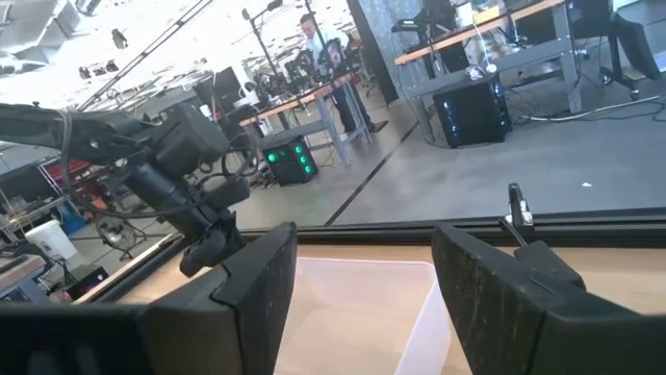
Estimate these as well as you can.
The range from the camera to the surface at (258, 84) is 414 cm.
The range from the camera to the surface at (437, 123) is 337 cm.
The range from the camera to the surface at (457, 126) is 296 cm.
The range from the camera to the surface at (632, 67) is 273 cm.
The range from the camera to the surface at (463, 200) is 218 cm.
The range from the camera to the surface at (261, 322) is 7 cm.
